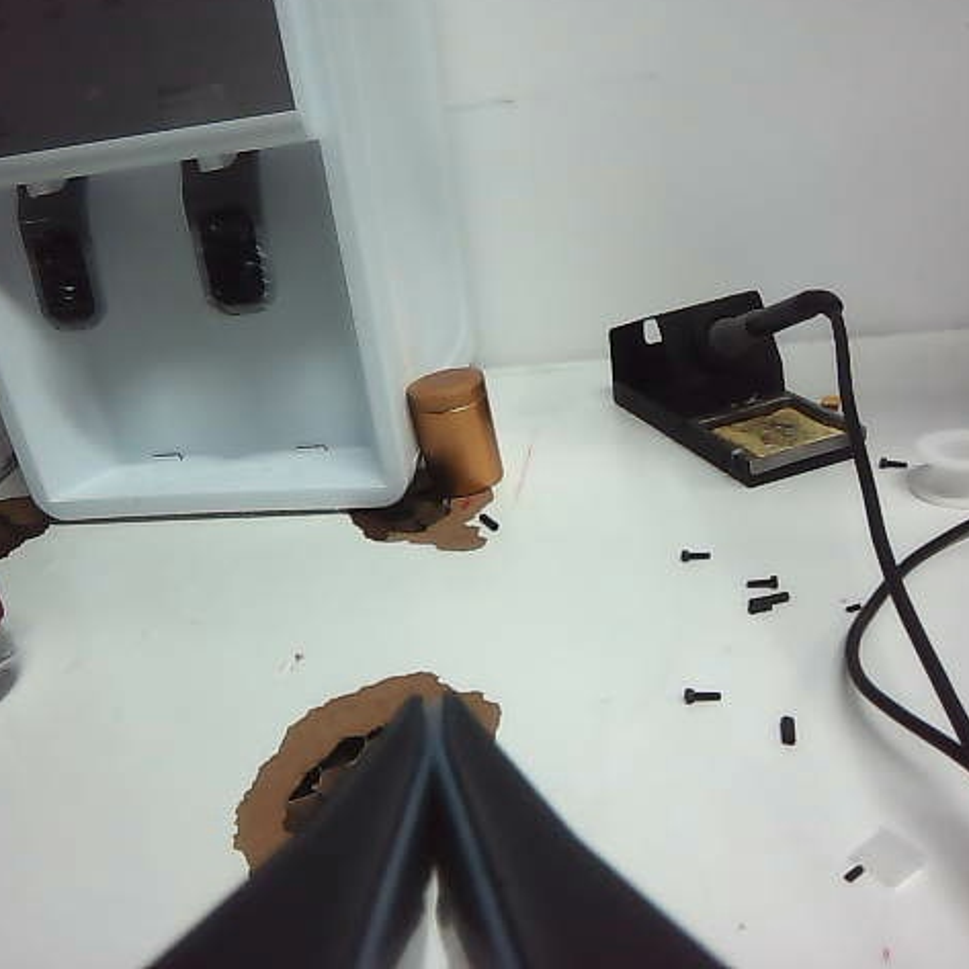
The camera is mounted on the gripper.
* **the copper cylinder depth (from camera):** 21.3 inches
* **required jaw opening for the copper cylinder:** 1.8 inches
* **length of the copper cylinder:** 3.0 inches
